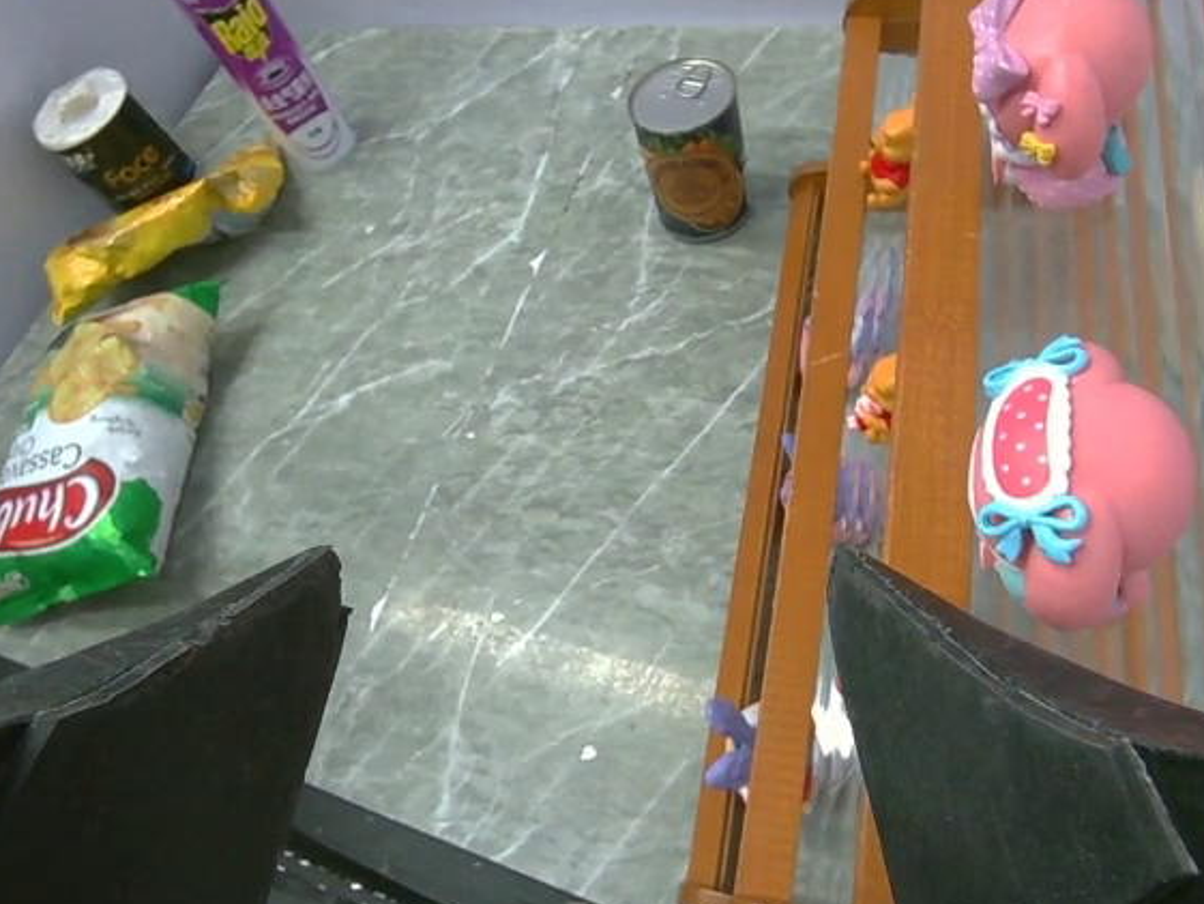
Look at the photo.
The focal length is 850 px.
Is it the can at column 685, row 104 or the blue bow at column 1005, row 525 that's closer to the camera? -> The blue bow.
will need to grip the can at column 685, row 104, how wide is it -> 6.9 cm.
i need the depth for the pink toy at column 1080, row 464 -> 15.0 cm.
